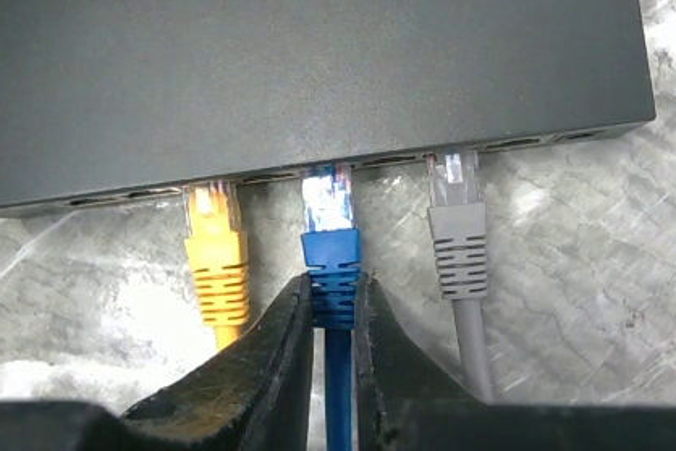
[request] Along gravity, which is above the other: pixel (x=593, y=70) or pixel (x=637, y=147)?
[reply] pixel (x=593, y=70)
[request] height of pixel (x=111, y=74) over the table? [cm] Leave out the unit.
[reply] 2.8
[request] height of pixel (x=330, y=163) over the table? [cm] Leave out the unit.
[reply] 2.5
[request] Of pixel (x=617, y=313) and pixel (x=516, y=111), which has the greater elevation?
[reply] pixel (x=516, y=111)
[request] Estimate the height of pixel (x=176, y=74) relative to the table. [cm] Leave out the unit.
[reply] 2.8
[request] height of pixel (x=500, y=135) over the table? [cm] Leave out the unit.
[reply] 2.6
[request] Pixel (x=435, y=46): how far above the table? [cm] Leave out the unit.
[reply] 2.7
